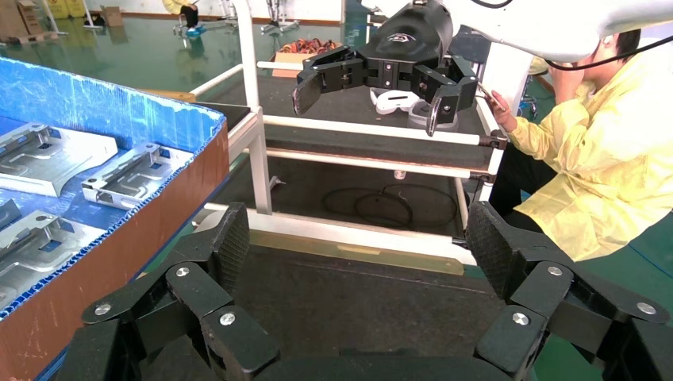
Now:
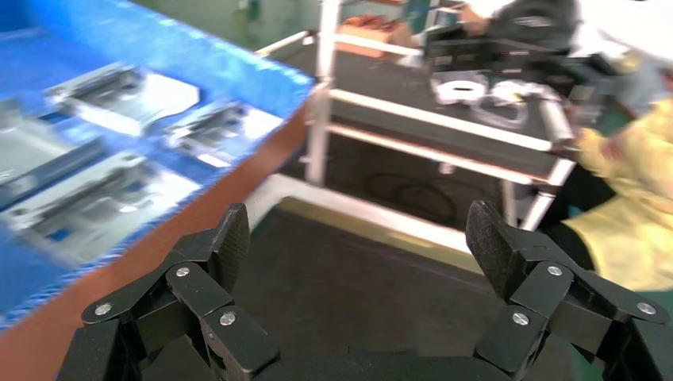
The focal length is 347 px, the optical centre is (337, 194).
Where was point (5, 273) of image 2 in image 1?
out of view
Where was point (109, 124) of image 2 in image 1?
[21, 187]
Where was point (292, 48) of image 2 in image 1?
[230, 82]
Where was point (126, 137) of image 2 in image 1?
[40, 198]
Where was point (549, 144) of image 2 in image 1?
[479, 138]
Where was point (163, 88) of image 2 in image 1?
[80, 143]
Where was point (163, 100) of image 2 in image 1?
[81, 155]
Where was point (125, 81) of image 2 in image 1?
[38, 142]
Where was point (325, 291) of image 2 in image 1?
[279, 315]
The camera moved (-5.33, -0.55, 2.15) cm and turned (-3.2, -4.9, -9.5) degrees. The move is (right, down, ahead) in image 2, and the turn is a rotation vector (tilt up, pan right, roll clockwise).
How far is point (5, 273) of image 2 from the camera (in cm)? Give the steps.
In image 1: out of view, so can't triangulate
Depth by eye ≈ 24.1 cm
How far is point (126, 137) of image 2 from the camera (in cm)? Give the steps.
In image 1: (40, 198)
Lens distortion: small
Without the rotation = (40, 198) rotated by (3.2, 4.9, 9.5) degrees = (91, 135)
Parallax in x = 91 − 126 = -35 px
Pixels from centre = 91 − 337 = -246 px
Depth = (focal length × move right − pixels from centre × move ahead) / parallax = (347 × (-5.33) − (-246) × 2.15) / (-35) = (-1849.51 − (-528.9)) / (-35) = -1320.61 / (-35) = 37.7 cm
